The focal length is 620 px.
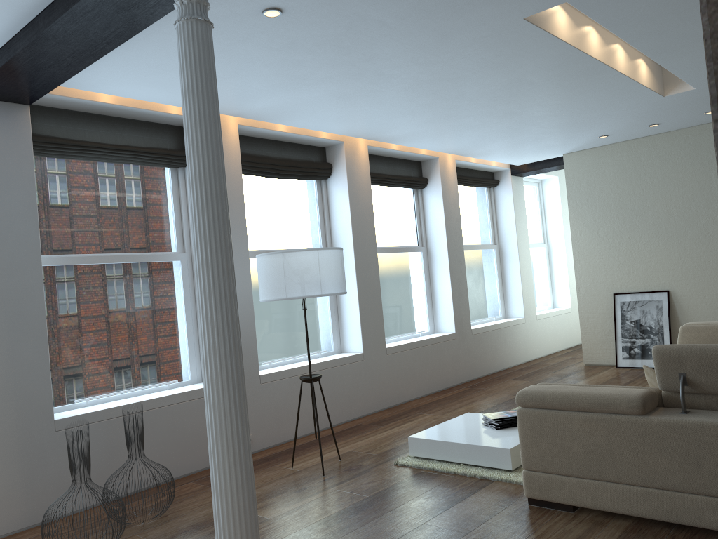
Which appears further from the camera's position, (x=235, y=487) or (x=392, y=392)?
(x=392, y=392)

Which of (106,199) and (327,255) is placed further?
(106,199)

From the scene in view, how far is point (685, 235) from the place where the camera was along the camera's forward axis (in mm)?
7822

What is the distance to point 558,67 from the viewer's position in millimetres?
4935

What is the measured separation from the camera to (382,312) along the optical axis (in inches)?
279

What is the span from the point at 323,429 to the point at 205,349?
390 cm

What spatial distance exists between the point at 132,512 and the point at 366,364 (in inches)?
121

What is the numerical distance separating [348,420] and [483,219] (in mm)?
4431

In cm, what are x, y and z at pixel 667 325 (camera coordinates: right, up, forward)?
(392, -72, 792)

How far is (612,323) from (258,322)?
501 cm

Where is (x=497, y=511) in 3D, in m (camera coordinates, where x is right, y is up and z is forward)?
(0.83, -1.44, 3.71)

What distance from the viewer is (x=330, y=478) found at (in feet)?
15.3

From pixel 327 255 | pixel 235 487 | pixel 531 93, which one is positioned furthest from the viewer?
pixel 531 93

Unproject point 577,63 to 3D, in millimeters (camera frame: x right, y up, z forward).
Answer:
(1719, 1620, 4894)

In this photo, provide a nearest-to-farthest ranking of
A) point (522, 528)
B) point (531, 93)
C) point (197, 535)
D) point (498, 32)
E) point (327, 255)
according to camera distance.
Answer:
point (522, 528), point (197, 535), point (498, 32), point (327, 255), point (531, 93)

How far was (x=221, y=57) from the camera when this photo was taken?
411 cm

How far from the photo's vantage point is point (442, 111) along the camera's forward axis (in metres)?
5.96

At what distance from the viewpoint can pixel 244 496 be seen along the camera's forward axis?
2.58 m

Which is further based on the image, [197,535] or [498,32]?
[498,32]

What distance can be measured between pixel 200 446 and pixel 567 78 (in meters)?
4.37

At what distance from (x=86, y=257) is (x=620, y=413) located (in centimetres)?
400

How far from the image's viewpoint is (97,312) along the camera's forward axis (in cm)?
496

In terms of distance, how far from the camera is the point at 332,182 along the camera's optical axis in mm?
6987
